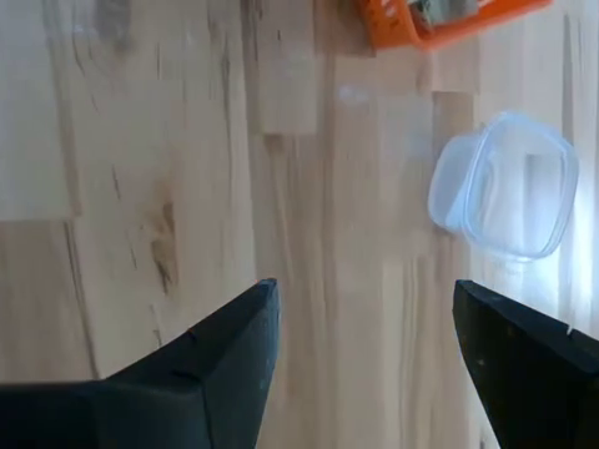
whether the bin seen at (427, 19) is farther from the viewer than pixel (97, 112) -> Yes
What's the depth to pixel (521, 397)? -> 7.3 cm
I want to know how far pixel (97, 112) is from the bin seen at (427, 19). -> 20.3 cm
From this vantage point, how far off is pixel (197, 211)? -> 23.6 cm
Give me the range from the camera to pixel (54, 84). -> 21.0 cm
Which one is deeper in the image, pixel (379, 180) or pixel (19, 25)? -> Pixel (379, 180)
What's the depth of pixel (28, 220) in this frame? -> 21.0 cm
